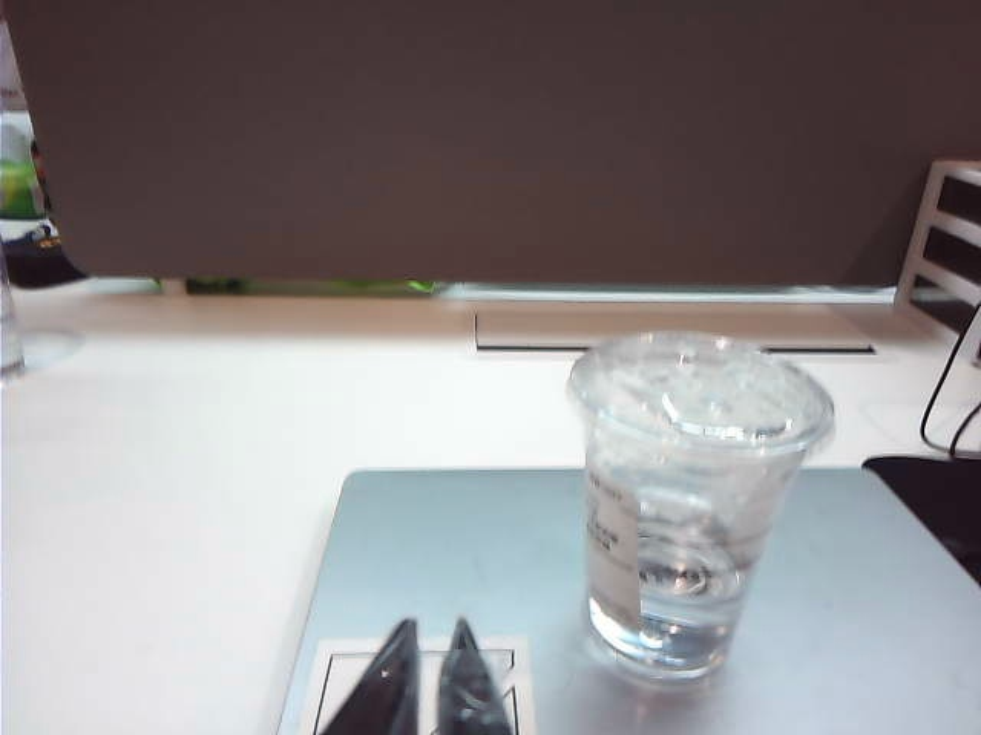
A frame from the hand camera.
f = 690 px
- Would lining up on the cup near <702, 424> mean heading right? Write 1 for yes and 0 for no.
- 1
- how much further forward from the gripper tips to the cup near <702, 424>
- 5.4 inches
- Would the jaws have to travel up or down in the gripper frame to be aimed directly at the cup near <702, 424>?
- down
